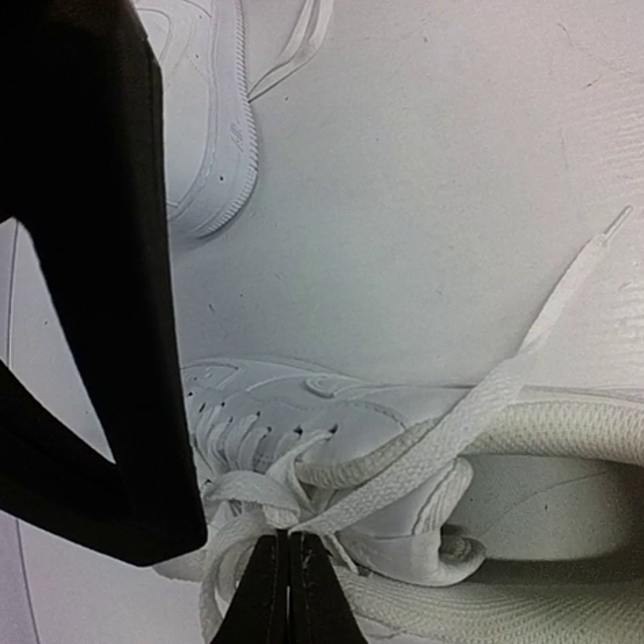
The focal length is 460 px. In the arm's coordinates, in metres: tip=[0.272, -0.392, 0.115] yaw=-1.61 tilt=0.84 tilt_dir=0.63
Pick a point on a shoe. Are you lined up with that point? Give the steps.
Shoe: at (194, 31)
Going straight down, the gripper lands at: (444, 472)
Offset right in the picture ≈ -0.110 m
Offset up in the picture ≈ 0.245 m
Picture right, in the arm's axes = (cos(yaw), sin(yaw)) = (cos(-1.61), sin(-1.61)) = (-0.039, -0.999)
Picture up, in the arm's axes = (-sin(yaw), cos(yaw)) = (0.999, -0.039)
Move = offset right * picture right + offset up * picture up = -0.110 * (-0.039, -0.999) + 0.245 * (0.999, -0.039) = (0.249, 0.100) m
Target = tip + move = (0.272, -0.392) + (0.249, 0.100) = (0.521, -0.292) m
Distance to move = sqrt(0.249^2 + 0.100^2) = 0.268 m
Lined up (within 0.02 m)? 0.268 >= 0.02, so no
